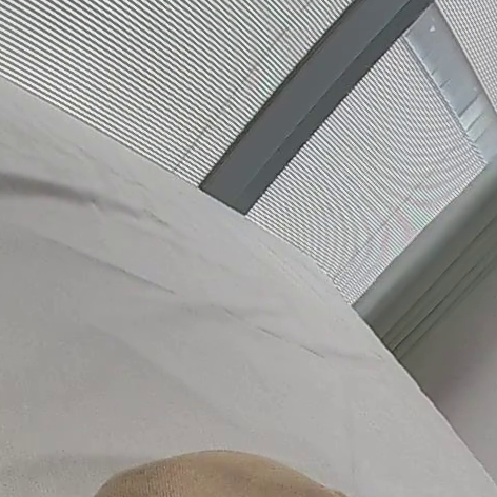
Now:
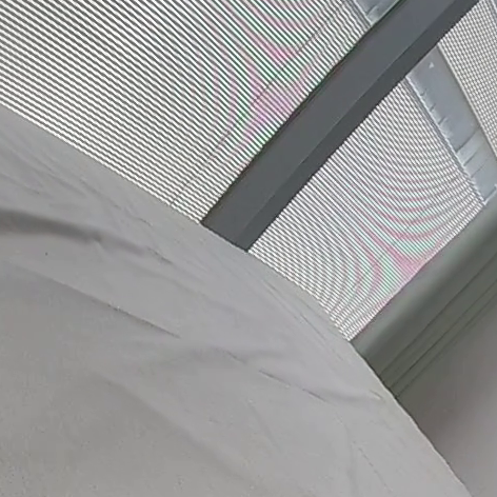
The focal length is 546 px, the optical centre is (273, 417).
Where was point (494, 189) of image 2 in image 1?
[495, 149]
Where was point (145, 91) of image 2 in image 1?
[139, 56]
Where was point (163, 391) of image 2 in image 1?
[159, 342]
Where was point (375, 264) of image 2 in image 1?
[375, 227]
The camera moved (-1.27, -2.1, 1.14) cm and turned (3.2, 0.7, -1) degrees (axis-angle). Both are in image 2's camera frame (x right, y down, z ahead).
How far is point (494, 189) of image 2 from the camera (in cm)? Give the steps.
Match in image 1: (495, 149)
Lens distortion: too large to triangulate
Depth by eye ≈ 185.1 cm
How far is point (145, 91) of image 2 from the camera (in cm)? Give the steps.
Match in image 1: (139, 56)
Lens distortion: too large to triangulate
Depth by eye ≈ 114.7 cm
